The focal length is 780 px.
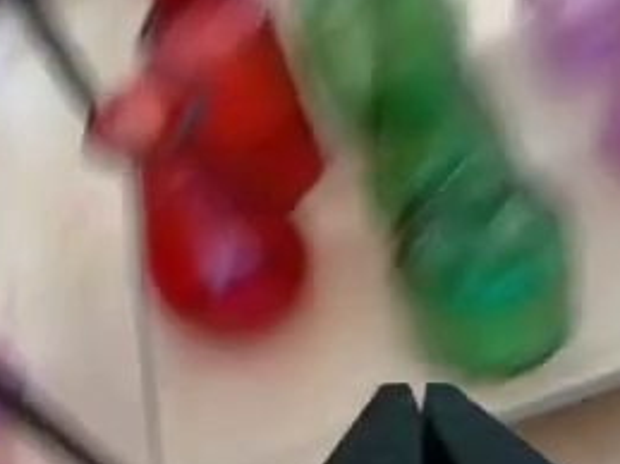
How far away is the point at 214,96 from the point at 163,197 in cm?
4.4

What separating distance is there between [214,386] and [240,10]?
0.15 meters

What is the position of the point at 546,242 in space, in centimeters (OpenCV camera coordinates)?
(7.4, 0.4, 23.8)

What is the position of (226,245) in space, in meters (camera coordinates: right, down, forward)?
(-0.031, 0.005, 0.298)

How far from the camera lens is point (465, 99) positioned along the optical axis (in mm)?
279

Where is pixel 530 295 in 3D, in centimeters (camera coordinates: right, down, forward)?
(6.9, 2.0, 23.9)

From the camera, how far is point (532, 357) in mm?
252

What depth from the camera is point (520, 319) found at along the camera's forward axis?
0.794 feet

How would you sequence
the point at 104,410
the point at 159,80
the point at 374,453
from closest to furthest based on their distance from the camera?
1. the point at 374,453
2. the point at 159,80
3. the point at 104,410

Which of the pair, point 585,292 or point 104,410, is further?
point 104,410

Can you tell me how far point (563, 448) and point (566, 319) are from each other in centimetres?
7.7

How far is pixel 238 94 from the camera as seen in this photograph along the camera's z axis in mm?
308

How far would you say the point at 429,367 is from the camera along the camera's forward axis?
287 mm

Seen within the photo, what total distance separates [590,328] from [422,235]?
0.253 ft

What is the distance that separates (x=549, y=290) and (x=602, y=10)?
16.2cm

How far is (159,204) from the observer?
292mm

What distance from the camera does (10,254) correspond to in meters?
0.46

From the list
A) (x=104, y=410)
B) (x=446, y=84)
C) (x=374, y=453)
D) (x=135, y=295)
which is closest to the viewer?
(x=374, y=453)

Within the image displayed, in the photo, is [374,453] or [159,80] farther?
[159,80]

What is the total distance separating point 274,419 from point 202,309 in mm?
52

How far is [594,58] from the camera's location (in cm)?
36.3

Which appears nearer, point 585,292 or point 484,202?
point 484,202

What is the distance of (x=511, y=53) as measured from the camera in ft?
1.27
